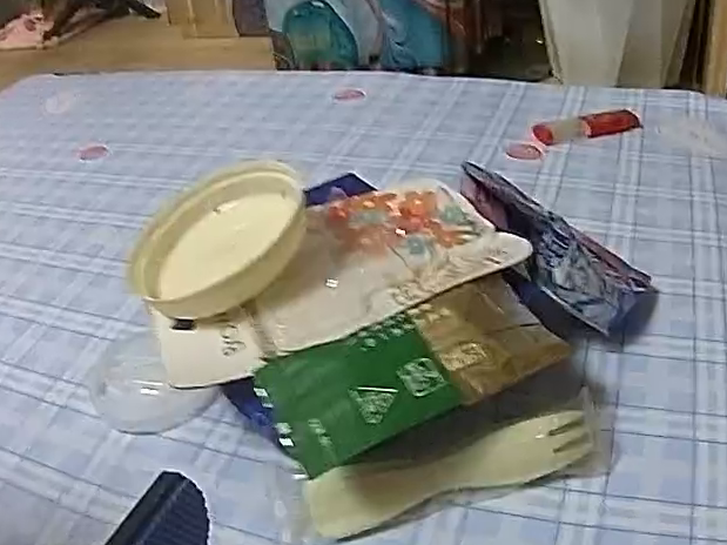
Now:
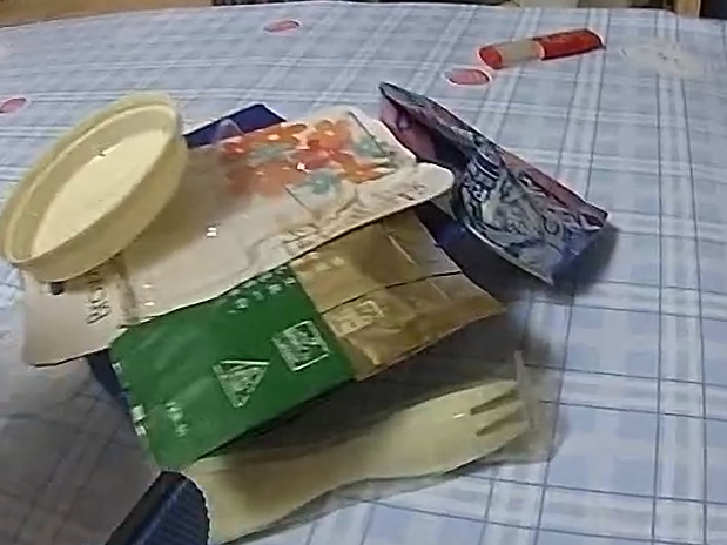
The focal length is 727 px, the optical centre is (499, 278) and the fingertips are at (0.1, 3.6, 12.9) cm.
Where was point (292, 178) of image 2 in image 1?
[392, 240]
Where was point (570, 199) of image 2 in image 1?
[619, 264]
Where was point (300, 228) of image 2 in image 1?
[404, 283]
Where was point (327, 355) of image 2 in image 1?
[442, 385]
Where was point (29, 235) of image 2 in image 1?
[155, 278]
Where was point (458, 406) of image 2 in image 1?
[538, 430]
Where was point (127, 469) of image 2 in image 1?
[251, 478]
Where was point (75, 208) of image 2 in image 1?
[202, 257]
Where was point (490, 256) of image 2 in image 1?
[559, 311]
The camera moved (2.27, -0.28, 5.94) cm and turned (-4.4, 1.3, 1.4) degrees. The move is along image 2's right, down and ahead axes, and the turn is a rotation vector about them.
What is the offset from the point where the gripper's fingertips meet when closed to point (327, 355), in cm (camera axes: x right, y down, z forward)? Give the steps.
Same point in image 1: (442, 385)
Lens distortion: small
Without the rotation = (442, 385) rotated by (4.4, -1.3, -1.4) degrees = (428, 330)
Disparity in x = 428 − 327 = 101 px
Pixels from centre = 428 − 499 = -71 px
Depth = (focal length × move right − pixels from centre × move ahead) / disparity = (727 × 2.27 − (-71) × 5.94) / 101 = (1650.29 − (-421.74)) / 101 = 2072.03 / 101 = 20.5 cm
Right of the camera ≈ -5.0 cm
Down from the camera ≈ 2.2 cm
Offset = (right, down, depth) − fingertips = (-5.0, 2.2, 20.5) − (0.1, 3.6, 12.9) = (-5.1, -1.4, 7.6) cm
Between the fingers? no
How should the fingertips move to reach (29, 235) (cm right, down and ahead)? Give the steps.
Same point in image 1: (155, 278)
Lens distortion: too large to triangulate
Depth ≈ 24.7 cm
Right of the camera ≈ -18.9 cm
Down from the camera ≈ -1.7 cm
Offset = (right, down, depth) − fingertips = (-18.9, -1.7, 24.7) − (0.1, 3.6, 12.9) = (-19.0, -5.3, 11.8) cm
Between the fingers? no
